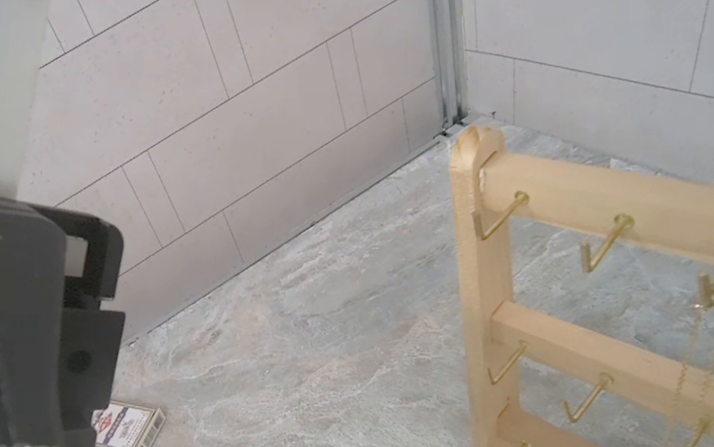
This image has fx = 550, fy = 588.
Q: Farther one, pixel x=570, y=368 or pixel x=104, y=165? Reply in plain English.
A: It's pixel x=104, y=165.
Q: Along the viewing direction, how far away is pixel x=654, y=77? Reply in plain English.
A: It's about 68.5 centimeters away.
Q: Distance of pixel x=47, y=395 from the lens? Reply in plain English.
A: That's 6.7 centimeters.
